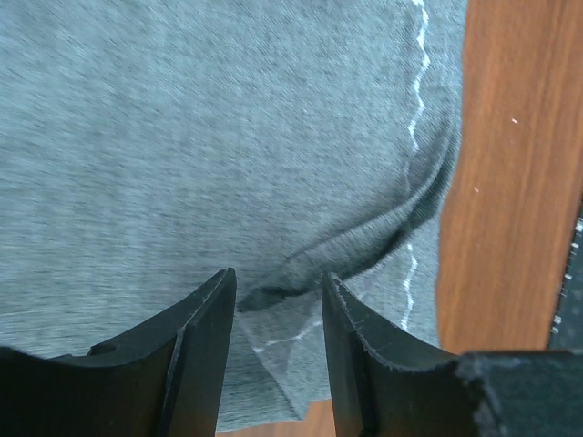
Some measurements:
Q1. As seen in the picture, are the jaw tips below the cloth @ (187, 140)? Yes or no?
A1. yes

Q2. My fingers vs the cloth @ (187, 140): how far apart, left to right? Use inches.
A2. left 1.7 in

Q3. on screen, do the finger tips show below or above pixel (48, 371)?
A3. above

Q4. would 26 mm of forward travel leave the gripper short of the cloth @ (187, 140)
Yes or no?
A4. yes

